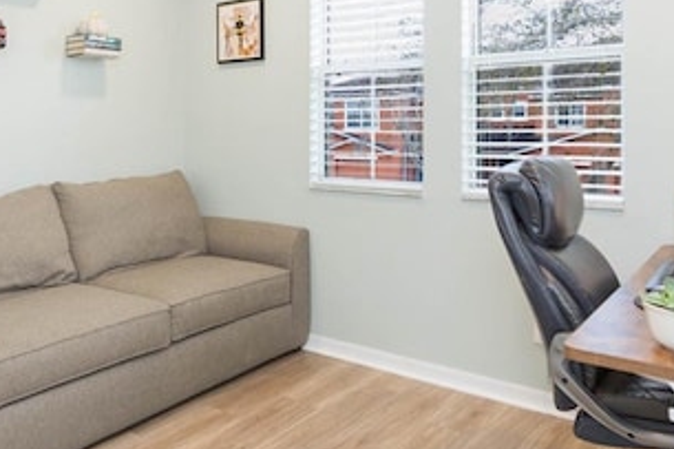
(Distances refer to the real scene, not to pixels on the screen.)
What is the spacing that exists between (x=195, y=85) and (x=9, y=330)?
224 cm

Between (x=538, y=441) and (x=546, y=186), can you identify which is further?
(x=538, y=441)

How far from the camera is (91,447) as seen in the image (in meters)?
2.58

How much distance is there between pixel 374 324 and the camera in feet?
11.9

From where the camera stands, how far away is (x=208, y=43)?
13.1 ft

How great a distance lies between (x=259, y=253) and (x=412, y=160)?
3.20 feet

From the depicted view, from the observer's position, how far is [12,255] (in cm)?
277

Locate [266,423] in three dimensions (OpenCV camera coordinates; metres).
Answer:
(-0.32, 0.84, 2.90)

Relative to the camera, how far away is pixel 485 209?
3242 millimetres

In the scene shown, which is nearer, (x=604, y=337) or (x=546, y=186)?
(x=604, y=337)

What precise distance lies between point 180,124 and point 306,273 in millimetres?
1324

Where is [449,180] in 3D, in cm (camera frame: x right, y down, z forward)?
(52, -23, 330)

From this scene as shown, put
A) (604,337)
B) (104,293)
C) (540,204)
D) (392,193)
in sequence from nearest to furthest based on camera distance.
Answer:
(604,337), (540,204), (104,293), (392,193)

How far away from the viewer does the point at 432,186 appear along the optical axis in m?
3.35

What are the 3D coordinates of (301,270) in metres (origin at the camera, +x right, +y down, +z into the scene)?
(-0.21, 0.25, 3.66)

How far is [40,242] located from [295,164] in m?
1.49

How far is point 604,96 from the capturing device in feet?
9.69

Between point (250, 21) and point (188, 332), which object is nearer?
point (188, 332)

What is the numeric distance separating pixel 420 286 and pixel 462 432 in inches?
30.0

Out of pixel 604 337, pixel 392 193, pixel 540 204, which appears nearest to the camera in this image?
pixel 604 337

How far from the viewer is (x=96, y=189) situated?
3.35 meters

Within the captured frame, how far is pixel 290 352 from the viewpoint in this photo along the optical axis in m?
3.75

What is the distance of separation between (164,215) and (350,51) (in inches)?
54.0
